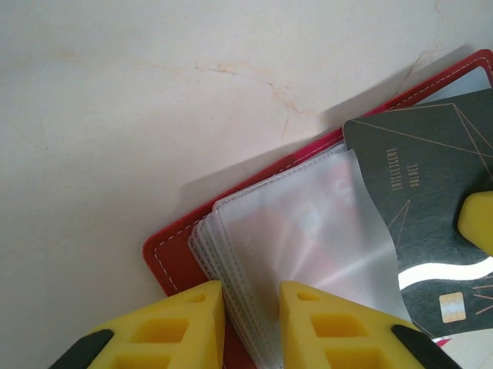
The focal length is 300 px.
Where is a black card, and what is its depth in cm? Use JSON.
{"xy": [425, 155], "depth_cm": 10.1}
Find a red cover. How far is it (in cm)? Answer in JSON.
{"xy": [168, 257], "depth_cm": 9.2}
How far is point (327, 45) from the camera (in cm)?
11.0
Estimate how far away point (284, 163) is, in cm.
10.4
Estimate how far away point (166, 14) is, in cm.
9.1
